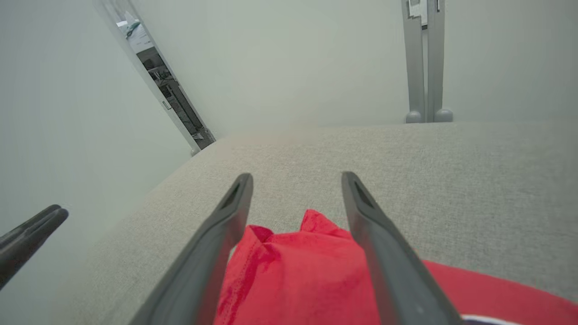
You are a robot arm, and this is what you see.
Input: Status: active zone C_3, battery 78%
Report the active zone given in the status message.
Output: C_3
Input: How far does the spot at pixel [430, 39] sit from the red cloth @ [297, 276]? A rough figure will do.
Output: The distance from the red cloth @ [297, 276] to the spot at pixel [430, 39] is 59 centimeters.
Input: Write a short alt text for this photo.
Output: Dark gripper fingers reach over a crumpled red cloth on a grey surface.
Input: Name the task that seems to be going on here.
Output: Handling a red cloth, perhaps folding it
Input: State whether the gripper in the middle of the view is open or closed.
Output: Open
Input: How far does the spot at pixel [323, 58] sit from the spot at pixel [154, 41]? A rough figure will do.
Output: A straight line from the spot at pixel [154, 41] to the spot at pixel [323, 58] would be 80 centimeters long.
